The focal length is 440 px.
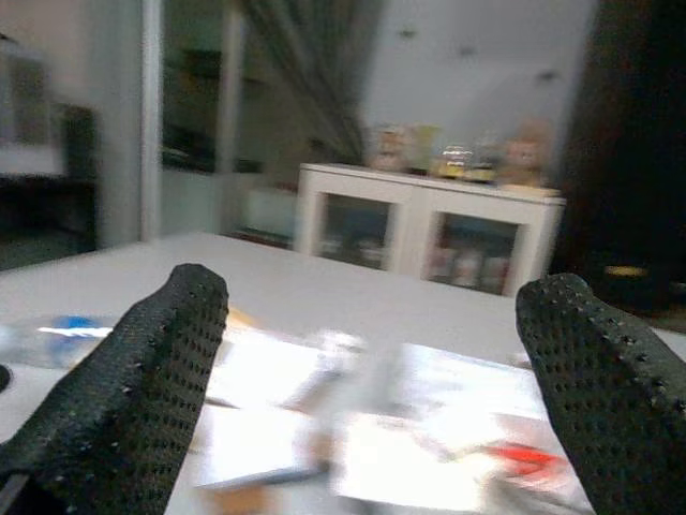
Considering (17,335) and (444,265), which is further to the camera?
(444,265)

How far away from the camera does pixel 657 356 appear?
0.216ft

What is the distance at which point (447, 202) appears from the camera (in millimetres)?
1171

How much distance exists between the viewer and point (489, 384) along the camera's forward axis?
1.404ft

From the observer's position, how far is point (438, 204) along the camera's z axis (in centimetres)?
117.9

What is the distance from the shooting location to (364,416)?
37.8cm

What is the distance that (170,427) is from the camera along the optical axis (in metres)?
0.07

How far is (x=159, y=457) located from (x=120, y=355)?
0.02m

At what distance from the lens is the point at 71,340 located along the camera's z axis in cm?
40.9

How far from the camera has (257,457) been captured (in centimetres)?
31.2

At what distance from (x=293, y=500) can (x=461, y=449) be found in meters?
0.13

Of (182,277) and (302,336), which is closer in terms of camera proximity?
(182,277)

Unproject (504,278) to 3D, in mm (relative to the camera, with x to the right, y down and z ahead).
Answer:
(463, 67, 1212)

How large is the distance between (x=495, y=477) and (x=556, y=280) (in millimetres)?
269

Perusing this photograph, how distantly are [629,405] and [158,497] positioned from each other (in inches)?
2.94

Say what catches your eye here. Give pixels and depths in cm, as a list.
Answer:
- packaging [472, 452]: 31.4 cm

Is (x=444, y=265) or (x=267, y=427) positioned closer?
(x=267, y=427)

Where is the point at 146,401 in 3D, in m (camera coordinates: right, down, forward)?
(-0.028, 0.022, 0.063)
